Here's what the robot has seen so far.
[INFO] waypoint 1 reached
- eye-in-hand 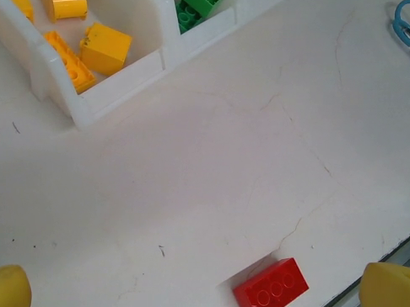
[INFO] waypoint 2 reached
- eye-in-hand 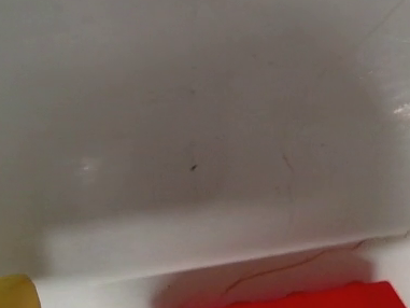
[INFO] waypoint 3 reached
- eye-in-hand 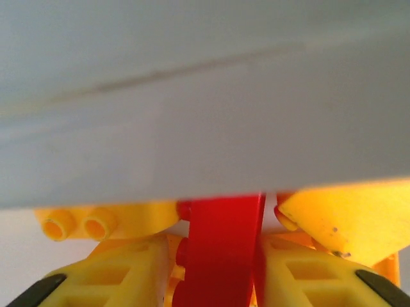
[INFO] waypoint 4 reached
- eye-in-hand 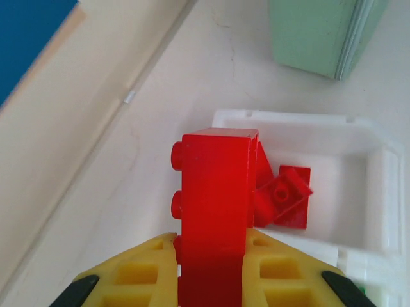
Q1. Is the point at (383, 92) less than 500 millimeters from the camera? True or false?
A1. true

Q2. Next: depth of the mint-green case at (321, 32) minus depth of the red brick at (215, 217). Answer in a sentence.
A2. Subtracting the depth of the red brick at (215, 217) from that of the mint-green case at (321, 32) gives 162 millimeters.

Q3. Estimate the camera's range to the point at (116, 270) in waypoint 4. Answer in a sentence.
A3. The distance between the lens and the point at (116, 270) in waypoint 4 is 65 millimeters.

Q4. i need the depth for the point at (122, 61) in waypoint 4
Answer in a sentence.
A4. The distance from the camera to the point at (122, 61) in waypoint 4 is 401 millimeters.

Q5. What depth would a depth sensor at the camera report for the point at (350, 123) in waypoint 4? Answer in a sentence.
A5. Relative to the camera, the point at (350, 123) in waypoint 4 sits at a depth of 217 millimeters.

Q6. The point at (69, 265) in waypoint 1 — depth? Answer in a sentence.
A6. The range from the camera to the point at (69, 265) in waypoint 1 is 254 millimeters.

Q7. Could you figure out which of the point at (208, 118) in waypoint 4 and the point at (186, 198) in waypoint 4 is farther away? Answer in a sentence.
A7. As for the point at (208, 118) in waypoint 4 and the point at (186, 198) in waypoint 4, the farther away is the point at (208, 118) in waypoint 4.

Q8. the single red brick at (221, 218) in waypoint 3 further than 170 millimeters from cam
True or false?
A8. false

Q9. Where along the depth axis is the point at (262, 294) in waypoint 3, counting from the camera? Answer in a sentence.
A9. The camera is separated from the point at (262, 294) in waypoint 3 by 79 millimeters.

